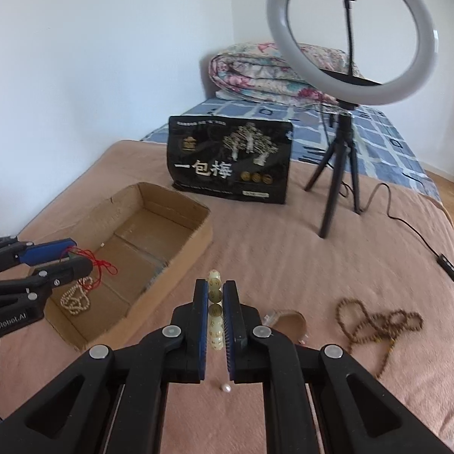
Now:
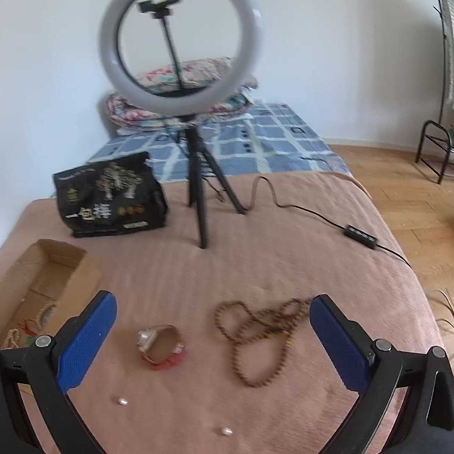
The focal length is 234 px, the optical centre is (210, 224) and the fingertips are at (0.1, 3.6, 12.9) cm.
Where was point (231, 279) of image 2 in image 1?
[350, 277]
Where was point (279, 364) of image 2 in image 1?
[381, 369]
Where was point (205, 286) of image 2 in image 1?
[327, 278]
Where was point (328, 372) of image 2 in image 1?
[410, 384]
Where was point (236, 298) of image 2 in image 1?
[354, 296]
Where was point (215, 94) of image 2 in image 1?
[384, 93]
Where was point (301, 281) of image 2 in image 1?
[405, 295]
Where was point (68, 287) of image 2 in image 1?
[185, 246]
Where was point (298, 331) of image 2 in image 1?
[398, 341]
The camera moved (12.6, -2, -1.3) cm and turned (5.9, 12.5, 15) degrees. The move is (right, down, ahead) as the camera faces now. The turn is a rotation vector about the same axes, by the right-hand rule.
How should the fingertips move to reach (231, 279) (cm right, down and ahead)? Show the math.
Same point in image 1: (350, 277)
Lens distortion: too large to triangulate
Estimated depth ≈ 34.1 cm
Right of the camera ≈ 3.0 cm
Down from the camera ≈ 8.2 cm
From the fingertips = (right, down, depth) − fingertips = (3.0, 8.2, 34.1) − (0.1, 3.6, 12.9) = (2.9, 4.6, 21.2) cm
Would the fingertips close on that exact spot? no
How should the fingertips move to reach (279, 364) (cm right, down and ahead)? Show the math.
Same point in image 1: (381, 369)
Lens distortion: too large to triangulate
Estimated depth ≈ 23.0 cm
Right of the camera ≈ 8.0 cm
Down from the camera ≈ 16.4 cm
From the fingertips = (right, down, depth) − fingertips = (8.0, 16.4, 23.0) − (0.1, 3.6, 12.9) = (7.9, 12.8, 10.1) cm
Would the fingertips close on that exact spot? no
